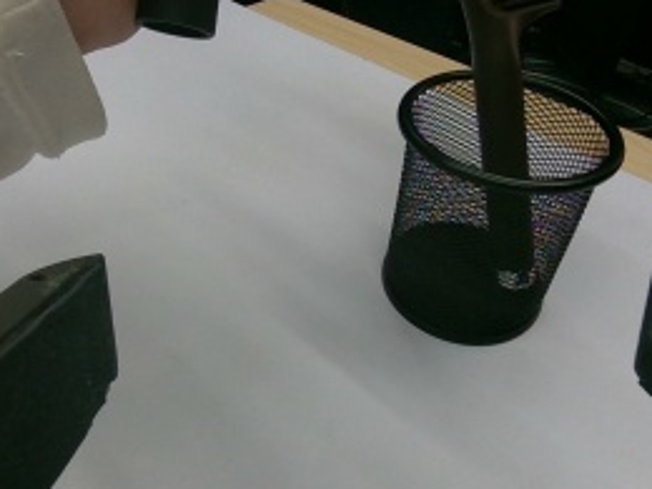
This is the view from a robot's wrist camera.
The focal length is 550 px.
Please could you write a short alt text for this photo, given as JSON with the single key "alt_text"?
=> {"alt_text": "A mesh holder with a long dark object standing in it on a pale surface, with a person's hand at the upper left and gripper jaws at the edges."}
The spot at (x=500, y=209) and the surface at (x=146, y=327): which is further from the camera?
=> the surface at (x=146, y=327)
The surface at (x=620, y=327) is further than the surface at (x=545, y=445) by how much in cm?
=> 4.6 centimetres
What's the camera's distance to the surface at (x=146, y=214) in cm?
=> 31.6 centimetres
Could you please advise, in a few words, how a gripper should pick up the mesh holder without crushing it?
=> Grip the rim gently, keeping it upright.
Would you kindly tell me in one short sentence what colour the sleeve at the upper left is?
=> The sleeve is white or off-white.
